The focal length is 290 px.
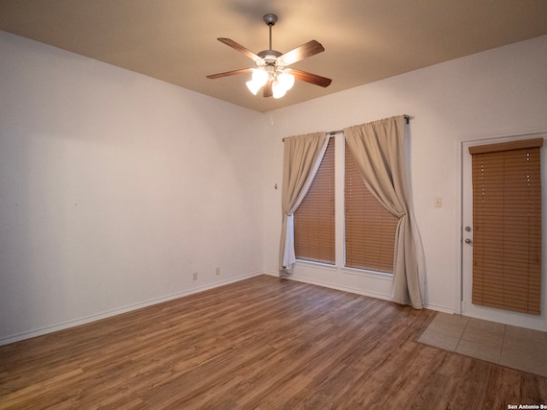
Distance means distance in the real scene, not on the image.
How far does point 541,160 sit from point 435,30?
178 centimetres

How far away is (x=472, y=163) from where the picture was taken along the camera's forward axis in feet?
11.3

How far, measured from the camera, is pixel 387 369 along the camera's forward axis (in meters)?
2.47

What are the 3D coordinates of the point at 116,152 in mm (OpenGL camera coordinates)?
(-1991, 675, -3795)

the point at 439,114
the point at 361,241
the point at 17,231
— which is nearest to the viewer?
the point at 17,231

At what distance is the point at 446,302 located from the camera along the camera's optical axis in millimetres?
3637

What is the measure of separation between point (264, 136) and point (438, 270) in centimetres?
371

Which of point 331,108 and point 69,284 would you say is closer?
point 69,284

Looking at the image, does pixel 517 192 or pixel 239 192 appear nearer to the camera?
pixel 517 192

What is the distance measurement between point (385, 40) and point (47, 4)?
3.18 meters

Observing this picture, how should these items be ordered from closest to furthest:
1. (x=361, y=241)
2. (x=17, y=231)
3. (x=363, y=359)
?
(x=363, y=359)
(x=17, y=231)
(x=361, y=241)

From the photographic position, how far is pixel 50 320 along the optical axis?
10.8 ft

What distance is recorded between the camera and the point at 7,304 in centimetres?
303

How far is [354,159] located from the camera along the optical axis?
4.45 meters

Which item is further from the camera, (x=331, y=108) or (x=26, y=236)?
(x=331, y=108)

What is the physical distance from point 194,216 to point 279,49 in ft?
8.80

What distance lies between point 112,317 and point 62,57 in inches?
122

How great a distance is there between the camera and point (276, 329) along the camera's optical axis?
128 inches

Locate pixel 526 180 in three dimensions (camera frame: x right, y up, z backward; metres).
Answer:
(2.76, 0.27, -3.10)

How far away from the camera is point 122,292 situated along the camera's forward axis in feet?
12.6

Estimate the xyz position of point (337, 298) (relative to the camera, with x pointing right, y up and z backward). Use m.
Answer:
(0.95, -1.37, -4.27)

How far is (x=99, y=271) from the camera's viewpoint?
365 centimetres

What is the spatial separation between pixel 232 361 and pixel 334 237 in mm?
2689
